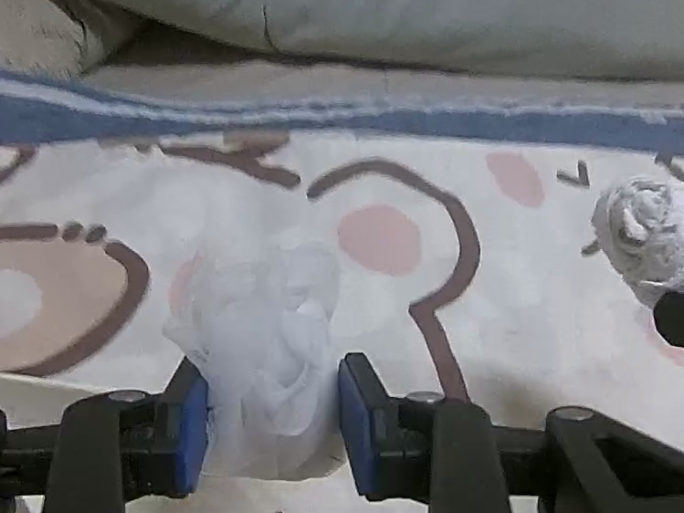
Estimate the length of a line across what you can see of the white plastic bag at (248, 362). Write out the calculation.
Physical size ~ 3.0 cm
Endpoints: (194, 364), (336, 361)
Size in the image = sqrt((336 - 194)**2 + (364 - 361)**2) = 142 px
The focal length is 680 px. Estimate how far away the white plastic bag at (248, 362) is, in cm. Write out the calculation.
Depth = focal length * physical size / size in the image = 680 * 3.0 / 142 = 14.4 cm
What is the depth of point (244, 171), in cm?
40.9
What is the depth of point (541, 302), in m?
0.347
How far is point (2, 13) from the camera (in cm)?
47.5
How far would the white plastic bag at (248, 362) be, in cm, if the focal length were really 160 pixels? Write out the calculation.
Depth = focal length * physical size / size in the image = 160 * 3.0 / 142 = 3.4 cm
